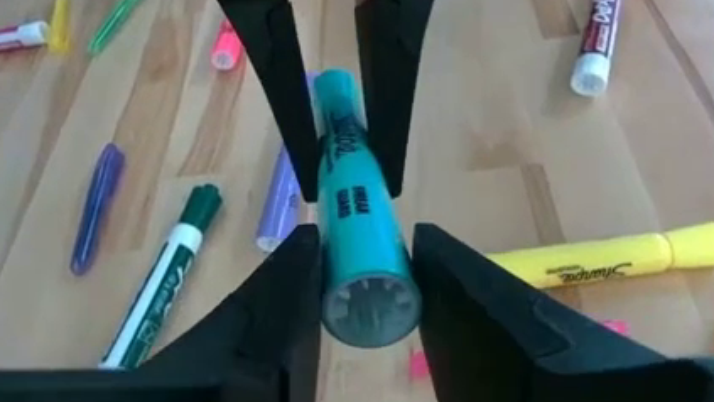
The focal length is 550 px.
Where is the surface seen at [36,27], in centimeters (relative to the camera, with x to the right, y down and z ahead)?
(-26.2, -14.1, 42.2)

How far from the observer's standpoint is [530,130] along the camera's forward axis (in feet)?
1.00

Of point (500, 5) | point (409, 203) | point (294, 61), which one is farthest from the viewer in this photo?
point (500, 5)

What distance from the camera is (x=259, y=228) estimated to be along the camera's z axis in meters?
0.28

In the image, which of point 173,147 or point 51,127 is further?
point 51,127

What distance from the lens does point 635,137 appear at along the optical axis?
29.2 cm

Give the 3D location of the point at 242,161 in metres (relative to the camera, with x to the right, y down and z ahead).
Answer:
(-0.069, -0.024, 0.325)

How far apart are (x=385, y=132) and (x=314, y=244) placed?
0.167ft

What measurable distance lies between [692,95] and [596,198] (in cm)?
8.8

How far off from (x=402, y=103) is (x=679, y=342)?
0.569 ft

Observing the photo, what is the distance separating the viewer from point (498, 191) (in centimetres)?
28.6

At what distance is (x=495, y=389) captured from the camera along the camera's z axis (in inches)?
2.89

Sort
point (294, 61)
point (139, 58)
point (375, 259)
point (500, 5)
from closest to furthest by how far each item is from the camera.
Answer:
point (375, 259)
point (294, 61)
point (500, 5)
point (139, 58)

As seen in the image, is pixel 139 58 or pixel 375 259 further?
pixel 139 58

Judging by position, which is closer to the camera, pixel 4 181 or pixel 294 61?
pixel 294 61

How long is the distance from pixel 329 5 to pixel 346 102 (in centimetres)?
27.2

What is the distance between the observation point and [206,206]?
0.961 ft

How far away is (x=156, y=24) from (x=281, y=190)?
0.23 meters

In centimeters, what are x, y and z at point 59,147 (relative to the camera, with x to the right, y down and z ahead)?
(-20.1, -3.6, 35.7)

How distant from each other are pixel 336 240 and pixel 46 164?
0.32 metres

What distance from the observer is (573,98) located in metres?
0.31

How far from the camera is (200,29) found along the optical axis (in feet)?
1.34

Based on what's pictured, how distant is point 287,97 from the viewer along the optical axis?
13.3cm
